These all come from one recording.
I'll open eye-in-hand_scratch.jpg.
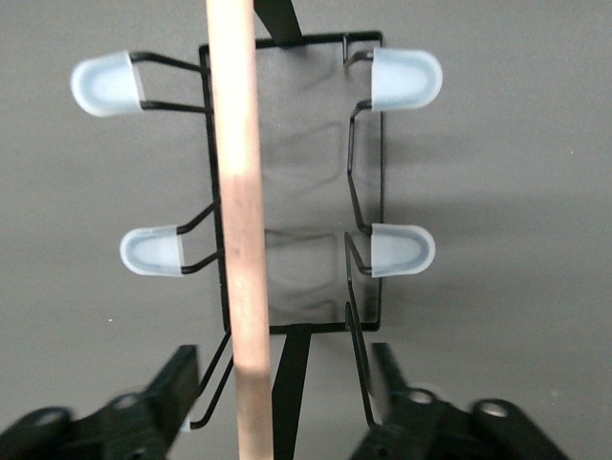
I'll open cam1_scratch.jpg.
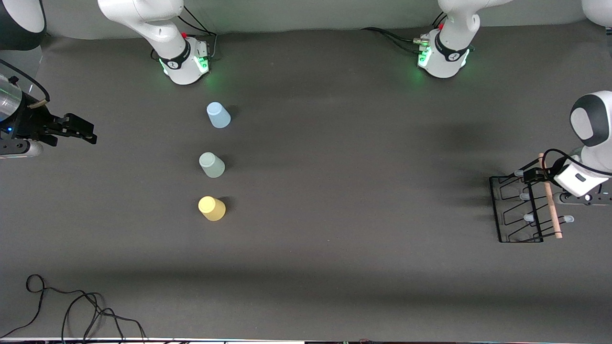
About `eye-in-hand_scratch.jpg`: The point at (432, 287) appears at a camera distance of 30.6 cm.
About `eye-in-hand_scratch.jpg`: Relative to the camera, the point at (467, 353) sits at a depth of 31.8 cm.
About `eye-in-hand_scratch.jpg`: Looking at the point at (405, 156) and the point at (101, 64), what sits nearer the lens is the point at (101, 64).
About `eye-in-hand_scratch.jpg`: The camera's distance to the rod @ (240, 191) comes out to 11.4 cm.
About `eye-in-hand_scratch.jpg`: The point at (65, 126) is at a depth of 29.5 cm.
